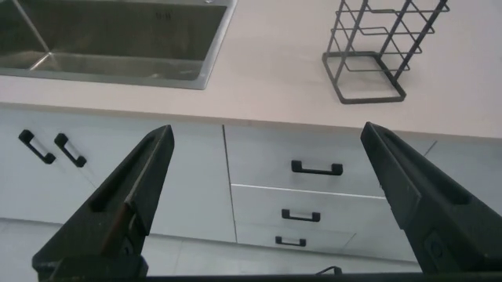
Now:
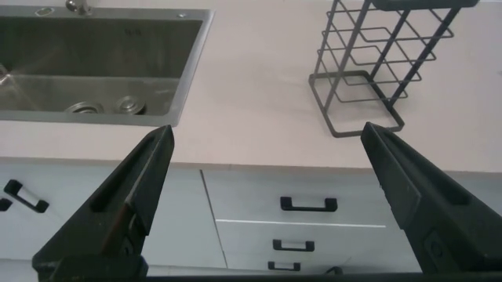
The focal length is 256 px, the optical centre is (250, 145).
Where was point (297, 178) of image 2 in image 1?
[308, 139]
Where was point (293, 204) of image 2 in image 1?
[303, 167]
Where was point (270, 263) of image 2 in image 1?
[277, 238]
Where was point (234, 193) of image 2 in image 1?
[250, 154]
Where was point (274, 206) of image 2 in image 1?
[285, 169]
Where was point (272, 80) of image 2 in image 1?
[288, 56]
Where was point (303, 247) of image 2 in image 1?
[310, 217]
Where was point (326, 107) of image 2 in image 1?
[336, 79]
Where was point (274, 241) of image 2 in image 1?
[283, 211]
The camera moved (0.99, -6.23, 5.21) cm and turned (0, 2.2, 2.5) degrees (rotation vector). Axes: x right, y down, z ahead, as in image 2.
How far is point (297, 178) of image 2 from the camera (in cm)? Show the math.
In image 1: (308, 139)
Lens distortion: small
Without the rotation = (308, 139) rotated by (0, -2.2, -2.5) degrees = (297, 137)
Disparity in y = 137 − 178 = -41 px
Pixels from centre = 137 − 145 = -8 px
Depth = (focal length × move down − pixels from centre × move ahead) ÷ disparity = (256 × (-6.23) − (-8) × 5.21) ÷ (-41) = (-1594.88 − (-41.68)) ÷ (-41) = -1553.2 ÷ (-41) = 37.9 cm
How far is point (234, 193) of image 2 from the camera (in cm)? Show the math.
In image 1: (250, 154)
Lens distortion: small
Without the rotation = (250, 154) rotated by (0, -2.2, -2.5) degrees = (241, 154)
Disparity in y = 154 − 193 = -39 px
Pixels from centre = 154 − 145 = 9 px
Depth = (focal length × move down − pixels from centre × move ahead) ÷ disparity = (256 × (-6.23) − 9 × 5.21) ÷ (-39) = (-1594.88 − 46.89) ÷ (-39) = -1641.77 ÷ (-39) = 42.1 cm
